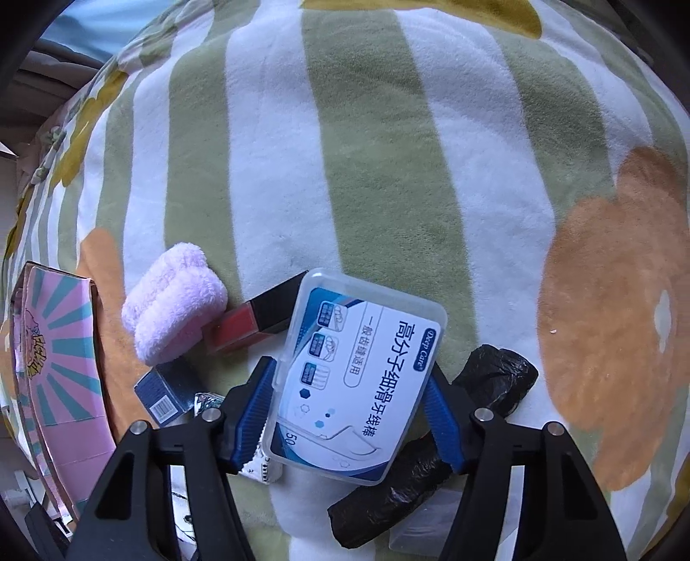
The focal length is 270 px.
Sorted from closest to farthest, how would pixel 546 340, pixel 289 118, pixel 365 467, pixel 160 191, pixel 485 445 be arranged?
pixel 485 445 → pixel 365 467 → pixel 546 340 → pixel 289 118 → pixel 160 191

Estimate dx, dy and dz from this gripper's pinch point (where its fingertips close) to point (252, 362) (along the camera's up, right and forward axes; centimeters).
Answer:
(-1.2, -6.5, 4.3)

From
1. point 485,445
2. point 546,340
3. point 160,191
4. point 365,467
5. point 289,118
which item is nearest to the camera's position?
point 485,445

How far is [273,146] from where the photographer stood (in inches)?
6.99

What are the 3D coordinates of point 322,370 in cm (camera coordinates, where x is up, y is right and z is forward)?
(-3.0, -0.8, 10.0)

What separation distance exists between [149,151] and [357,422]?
0.346 m

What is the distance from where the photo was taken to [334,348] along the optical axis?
3.93 inches

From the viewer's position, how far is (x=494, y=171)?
0.139m

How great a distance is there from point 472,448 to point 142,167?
380 mm

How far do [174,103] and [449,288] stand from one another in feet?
1.143

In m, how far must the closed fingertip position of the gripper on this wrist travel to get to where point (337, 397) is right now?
0.030

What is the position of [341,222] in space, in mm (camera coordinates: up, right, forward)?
(45, -2, 163)

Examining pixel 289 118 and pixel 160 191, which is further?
pixel 160 191

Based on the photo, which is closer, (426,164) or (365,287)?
(365,287)

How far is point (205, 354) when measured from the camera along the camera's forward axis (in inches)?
7.08

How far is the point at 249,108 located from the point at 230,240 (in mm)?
124

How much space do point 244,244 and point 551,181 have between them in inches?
8.92

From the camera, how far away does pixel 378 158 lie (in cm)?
15.8

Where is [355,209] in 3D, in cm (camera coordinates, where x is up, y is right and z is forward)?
(5.3, 0.7, 16.2)

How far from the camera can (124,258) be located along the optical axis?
0.226 meters

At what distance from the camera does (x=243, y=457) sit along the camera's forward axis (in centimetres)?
6.6

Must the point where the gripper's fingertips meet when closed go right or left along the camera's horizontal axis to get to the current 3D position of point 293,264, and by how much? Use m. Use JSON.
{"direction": "left", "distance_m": 0.035}

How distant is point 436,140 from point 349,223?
0.084m

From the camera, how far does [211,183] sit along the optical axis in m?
0.194

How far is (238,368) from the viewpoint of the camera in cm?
17.5

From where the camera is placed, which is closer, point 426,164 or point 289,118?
point 426,164

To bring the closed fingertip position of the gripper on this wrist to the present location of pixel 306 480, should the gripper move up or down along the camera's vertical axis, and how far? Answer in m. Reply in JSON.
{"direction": "down", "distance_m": 0.095}
